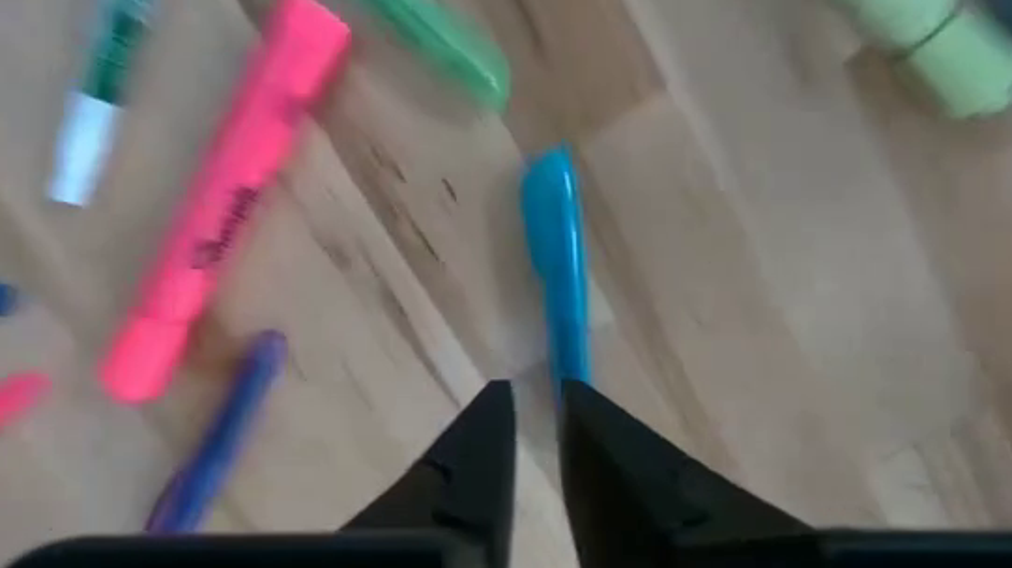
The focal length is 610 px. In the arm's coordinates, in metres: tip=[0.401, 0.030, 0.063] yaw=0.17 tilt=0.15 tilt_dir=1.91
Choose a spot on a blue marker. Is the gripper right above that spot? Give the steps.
Blue marker: pixel (552, 215)
Spot straight below the gripper: (525, 310)
Gap right in the image: about 0.007 m
Gap up in the image: about 0.028 m
Image right, in the arm's axes = (cos(yaw), sin(yaw)) = (cos(0.17), sin(0.17)) = (0.986, 0.169)
Image up, in the arm's axes = (-sin(yaw), cos(yaw)) = (-0.169, 0.986)
Move = gap right * image right + gap up * image up = 0.007 * (0.986, 0.169) + 0.028 * (-0.169, 0.986) = (0.002, 0.029) m
Goal = tip + move = (0.401, 0.030) + (0.002, 0.029) = (0.403, 0.059) m
Distance to move = sqrt(0.002^2 + 0.029^2) = 0.029 m
Lined up (within 0.02 m)? 0.029 >= 0.02, so no
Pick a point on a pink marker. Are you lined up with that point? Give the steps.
Pink marker: pixel (307, 36)
Spot straight below the gripper: (525, 310)
Gap right in the image: about -0.055 m
Gap up in the image: about 0.073 m
Image right, in the arm's axes = (cos(yaw), sin(yaw)) = (cos(0.17), sin(0.17)) = (0.986, 0.169)
Image up, in the arm's axes = (-sin(yaw), cos(yaw)) = (-0.169, 0.986)
Move = gap right * image right + gap up * image up = -0.055 * (0.986, 0.169) + 0.073 * (-0.169, 0.986) = (-0.067, 0.063) m
Goal = tip + move = (0.401, 0.030) + (-0.067, 0.063) = (0.334, 0.093) m
Distance to move = sqrt((-0.067)^2 + 0.063^2) = 0.092 m
Lined up (within 0.02 m)? 0.092 >= 0.02, so no
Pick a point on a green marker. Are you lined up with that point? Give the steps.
Green marker: pixel (94, 99)
Spot straight below the gripper: (525, 310)
Gap right in the image: about -0.114 m
Gap up in the image: about 0.059 m
Image right, in the arm's axes = (cos(yaw), sin(yaw)) = (cos(0.17), sin(0.17)) = (0.986, 0.169)
Image up, in the arm's axes = (-sin(yaw), cos(yaw)) = (-0.169, 0.986)
Move = gap right * image right + gap up * image up = -0.114 * (0.986, 0.169) + 0.059 * (-0.169, 0.986) = (-0.122, 0.039) m
Goal = tip + move = (0.401, 0.030) + (-0.122, 0.039) = (0.279, 0.069) m
Distance to move = sqrt((-0.122)^2 + 0.039^2) = 0.128 m
Lined up (within 0.02 m)? 0.128 >= 0.02, so no
